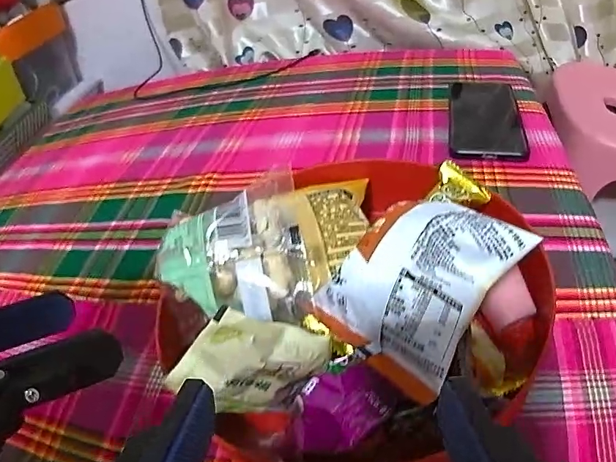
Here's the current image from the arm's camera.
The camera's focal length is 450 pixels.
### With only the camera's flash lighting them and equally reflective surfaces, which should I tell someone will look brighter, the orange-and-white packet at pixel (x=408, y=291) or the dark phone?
the orange-and-white packet

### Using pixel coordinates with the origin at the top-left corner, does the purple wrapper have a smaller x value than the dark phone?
yes

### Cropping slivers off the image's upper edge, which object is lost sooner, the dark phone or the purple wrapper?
the dark phone

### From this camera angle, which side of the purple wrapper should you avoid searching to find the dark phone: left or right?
left

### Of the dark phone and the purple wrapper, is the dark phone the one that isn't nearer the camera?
yes

